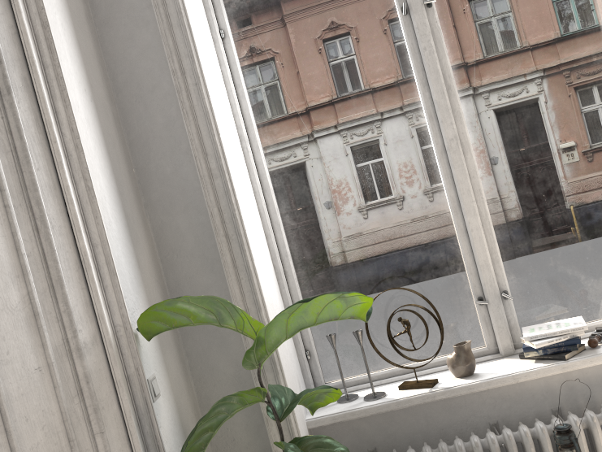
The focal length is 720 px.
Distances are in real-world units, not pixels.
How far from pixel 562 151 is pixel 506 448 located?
1257mm

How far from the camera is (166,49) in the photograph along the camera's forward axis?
106 inches

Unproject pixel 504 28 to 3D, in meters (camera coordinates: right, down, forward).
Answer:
(0.87, -0.85, 3.13)

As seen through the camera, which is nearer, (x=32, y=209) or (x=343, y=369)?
(x=32, y=209)

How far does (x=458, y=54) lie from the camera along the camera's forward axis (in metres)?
3.15

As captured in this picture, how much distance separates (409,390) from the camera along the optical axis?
3018 millimetres

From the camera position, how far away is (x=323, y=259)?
10.6 ft

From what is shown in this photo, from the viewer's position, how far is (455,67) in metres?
3.15

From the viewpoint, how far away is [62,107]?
83.9 inches

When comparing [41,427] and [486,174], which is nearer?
[41,427]

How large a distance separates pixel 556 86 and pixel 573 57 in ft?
0.45

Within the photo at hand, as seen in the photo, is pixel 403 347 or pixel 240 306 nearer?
pixel 240 306

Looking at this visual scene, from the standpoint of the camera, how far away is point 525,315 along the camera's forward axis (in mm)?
3184

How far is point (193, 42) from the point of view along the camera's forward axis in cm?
273

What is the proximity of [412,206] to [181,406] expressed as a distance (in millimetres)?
1322

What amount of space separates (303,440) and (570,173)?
1701mm

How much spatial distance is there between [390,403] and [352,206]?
2.83 feet

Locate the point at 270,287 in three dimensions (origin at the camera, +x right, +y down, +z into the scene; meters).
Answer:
(-0.13, 0.25, 2.97)

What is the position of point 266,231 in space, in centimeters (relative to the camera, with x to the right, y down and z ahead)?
(-15, 2, 321)

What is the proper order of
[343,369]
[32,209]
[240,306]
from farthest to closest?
[343,369]
[240,306]
[32,209]

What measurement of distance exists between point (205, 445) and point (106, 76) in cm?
143

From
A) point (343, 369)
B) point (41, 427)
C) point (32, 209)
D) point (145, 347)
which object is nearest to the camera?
point (41, 427)

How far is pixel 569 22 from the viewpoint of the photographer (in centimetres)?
311
